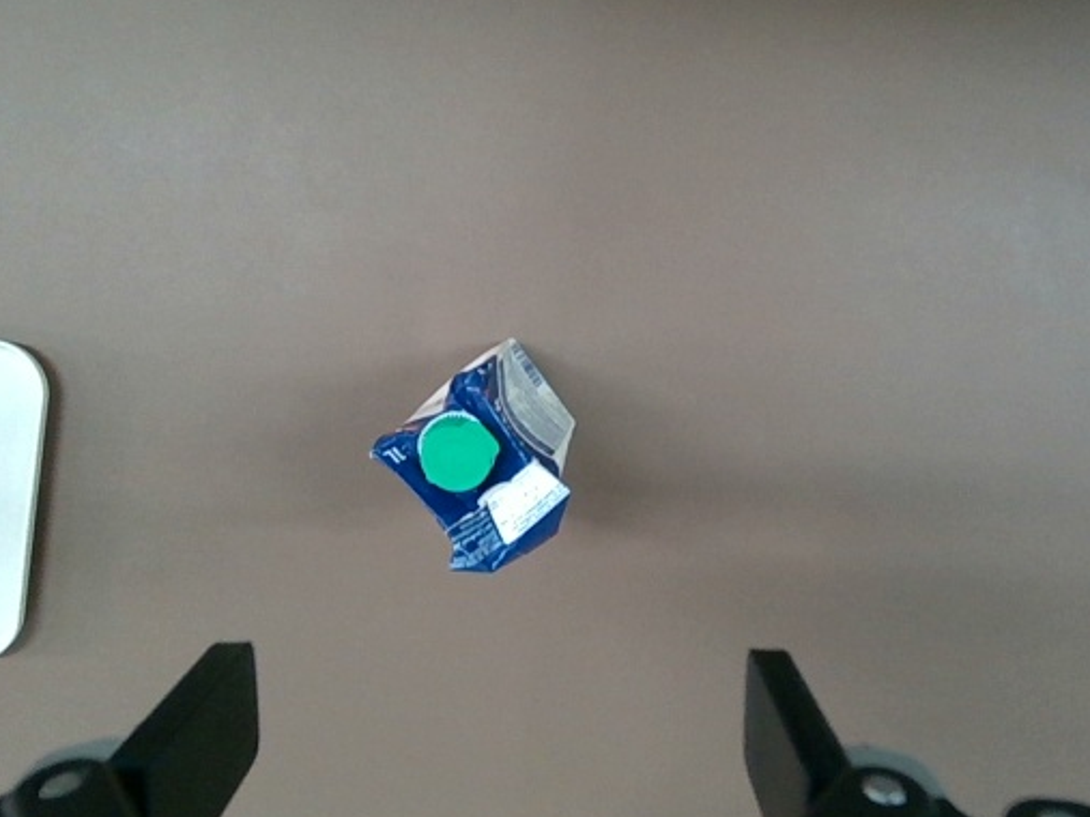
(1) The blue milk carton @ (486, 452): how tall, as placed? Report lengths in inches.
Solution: 7.5in
